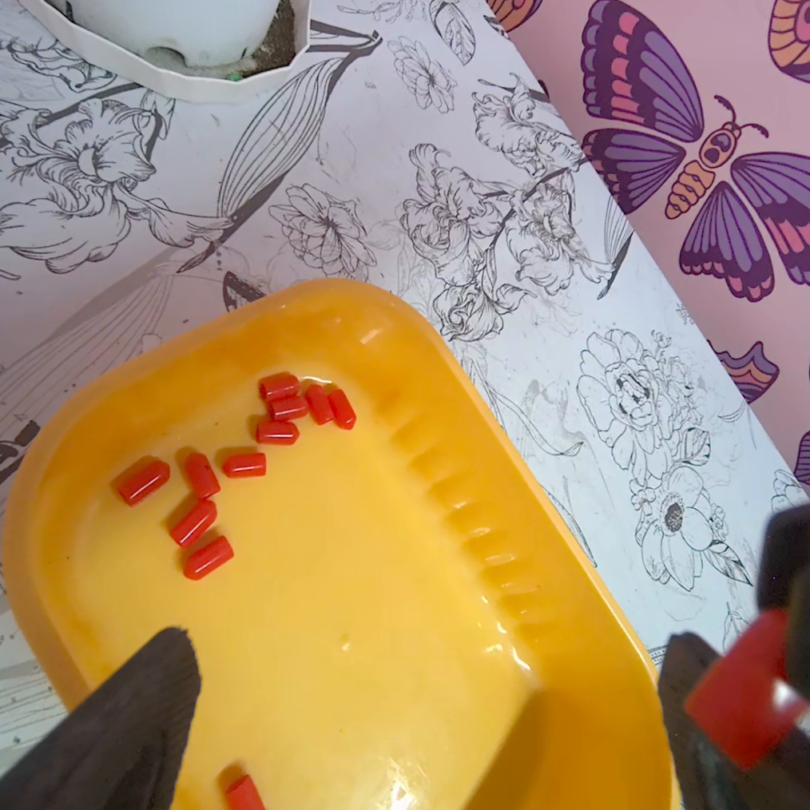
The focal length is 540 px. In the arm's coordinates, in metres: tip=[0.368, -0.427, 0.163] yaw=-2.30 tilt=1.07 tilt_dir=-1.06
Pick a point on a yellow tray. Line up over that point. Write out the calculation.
Yellow tray: at (427, 671)
Where the gripper would land: (233, 673)
Error right in the image ~ 0.086 m
Error up in the image ~ 0.001 m
Image right, in the arm's axes = (cos(yaw), sin(yaw)) = (cos(-2.30), sin(-2.30)) = (-0.666, -0.746)
Image up, in the arm's axes = (-sin(yaw), cos(yaw)) = (0.746, -0.666)
Move = error right * image right + error up * image up = 0.086 * (-0.666, -0.746) + 0.001 * (0.746, -0.666) = (-0.057, -0.065) m
New position = tip + move = (0.368, -0.427) + (-0.057, -0.065) = (0.311, -0.492) m
Length of the move = sqrt((-0.057)**2 + (-0.065)**2) = 0.086 m
Already lined up (within 0.02 m)? 0.086 >= 0.02, so no
